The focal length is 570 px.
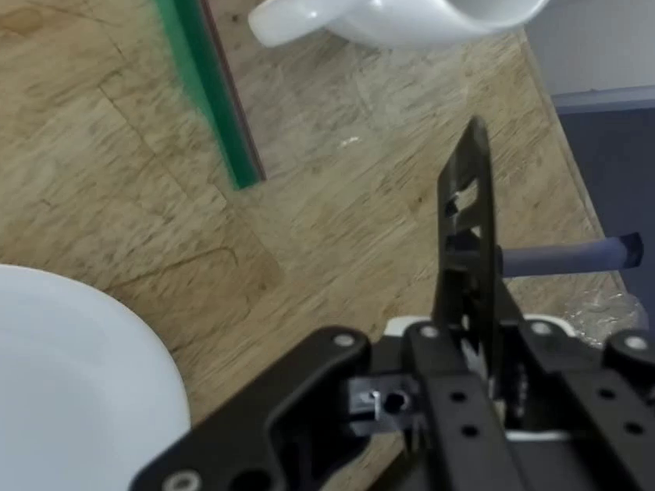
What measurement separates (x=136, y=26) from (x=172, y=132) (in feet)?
0.151

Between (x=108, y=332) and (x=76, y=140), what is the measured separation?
0.080 m

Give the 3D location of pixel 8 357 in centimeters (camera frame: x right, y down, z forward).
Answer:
(-12.4, 4.4, 23.1)

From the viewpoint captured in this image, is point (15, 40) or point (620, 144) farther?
point (620, 144)

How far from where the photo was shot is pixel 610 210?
2175 millimetres

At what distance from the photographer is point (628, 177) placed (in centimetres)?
221.1

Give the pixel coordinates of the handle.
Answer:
(563, 257)

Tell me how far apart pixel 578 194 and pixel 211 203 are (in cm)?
29.5

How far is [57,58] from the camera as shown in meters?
0.234

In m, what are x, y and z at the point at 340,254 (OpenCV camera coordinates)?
(0.008, 0.005, 0.321)

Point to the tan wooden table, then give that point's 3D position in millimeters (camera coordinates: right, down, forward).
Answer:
(51,127), at (-111, -47, 236)

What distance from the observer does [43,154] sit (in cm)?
23.6

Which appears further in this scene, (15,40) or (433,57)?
(433,57)

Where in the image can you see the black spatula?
(469, 205)

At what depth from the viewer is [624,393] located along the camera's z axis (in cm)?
9.5

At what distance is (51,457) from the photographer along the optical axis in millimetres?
246

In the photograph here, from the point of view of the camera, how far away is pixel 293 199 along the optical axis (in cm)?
30.0

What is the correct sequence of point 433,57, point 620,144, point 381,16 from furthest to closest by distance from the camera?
point 620,144 > point 433,57 > point 381,16

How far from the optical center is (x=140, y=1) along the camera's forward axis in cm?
24.8

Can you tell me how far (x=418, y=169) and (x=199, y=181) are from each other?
137 millimetres
